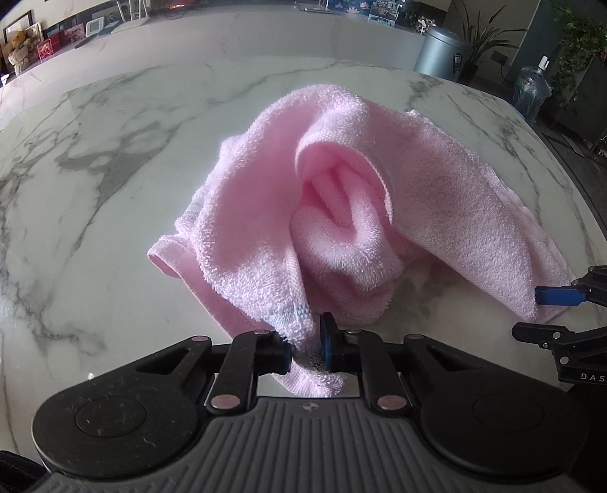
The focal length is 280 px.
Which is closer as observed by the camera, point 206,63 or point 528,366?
point 528,366

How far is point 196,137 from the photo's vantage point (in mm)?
263

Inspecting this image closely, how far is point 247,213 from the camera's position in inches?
5.57

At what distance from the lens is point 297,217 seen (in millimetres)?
160

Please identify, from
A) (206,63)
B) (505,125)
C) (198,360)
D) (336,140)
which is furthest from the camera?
(505,125)

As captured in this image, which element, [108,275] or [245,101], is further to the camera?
[245,101]

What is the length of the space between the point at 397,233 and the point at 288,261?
0.265 feet

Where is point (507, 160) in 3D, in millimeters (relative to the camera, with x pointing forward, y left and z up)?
(338, -303, 139)

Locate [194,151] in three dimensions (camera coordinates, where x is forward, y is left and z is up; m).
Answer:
(0.251, 0.113, 0.099)

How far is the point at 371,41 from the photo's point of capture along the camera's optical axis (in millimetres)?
1153

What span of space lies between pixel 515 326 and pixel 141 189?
0.350m

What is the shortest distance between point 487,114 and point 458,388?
558mm

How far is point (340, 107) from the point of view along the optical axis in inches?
5.46

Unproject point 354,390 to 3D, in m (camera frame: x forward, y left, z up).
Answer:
(0.156, -0.028, -0.084)

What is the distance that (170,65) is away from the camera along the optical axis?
361mm

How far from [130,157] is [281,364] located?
0.870 feet

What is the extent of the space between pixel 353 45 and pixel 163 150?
54.64 inches

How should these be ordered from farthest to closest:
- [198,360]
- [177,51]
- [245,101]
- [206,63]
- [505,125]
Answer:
[177,51] > [505,125] > [206,63] > [245,101] > [198,360]

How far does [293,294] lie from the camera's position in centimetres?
12.6

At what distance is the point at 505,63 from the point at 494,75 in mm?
165

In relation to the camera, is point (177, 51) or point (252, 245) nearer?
point (252, 245)

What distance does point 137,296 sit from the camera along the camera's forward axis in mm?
173

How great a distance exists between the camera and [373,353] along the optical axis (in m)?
0.085
